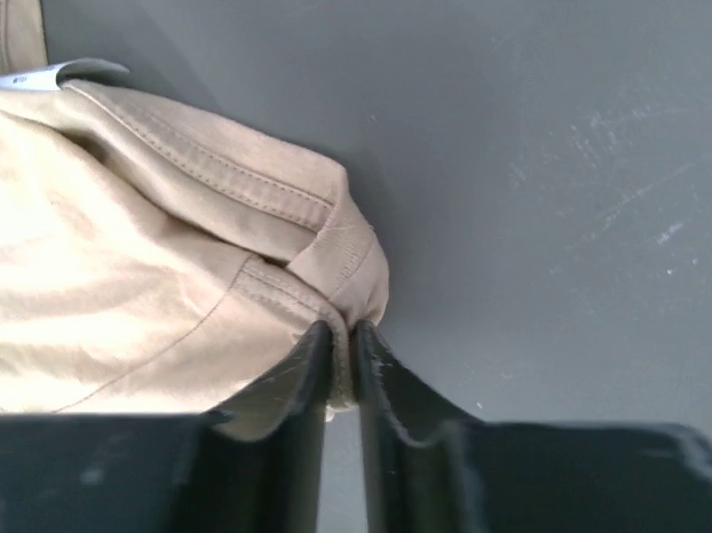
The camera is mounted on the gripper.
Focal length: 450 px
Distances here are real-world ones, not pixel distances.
- what is distance between the spot at pixel x=297, y=339 and the spot at pixel x=49, y=326
Reply in plain English.
- About 4.4 inches.
- How far away from the viewer does the spot at pixel x=357, y=254 sit? Reply in plain English.
- Roughly 5.6 inches from the viewpoint.
- camera to the spot at pixel x=384, y=386 distance pls
Reply in plain English.
- I'd say 3.6 inches.
- What's the z-distance of the spot at pixel x=555, y=388 from the camera? Reply in plain English.
- It's about 5.9 inches away.
- How far away does the spot at pixel x=384, y=64 sit from the point where this was shot? Reply in plain English.
- Somewhere near 5.2 inches.
- Could you estimate how far the spot at pixel x=49, y=326 is from the camera? Reply in plain English.
- About 7.1 inches.
- Depth estimate for the spot at pixel x=297, y=339, please. Reply in plain English.
- 5.8 inches, roughly.
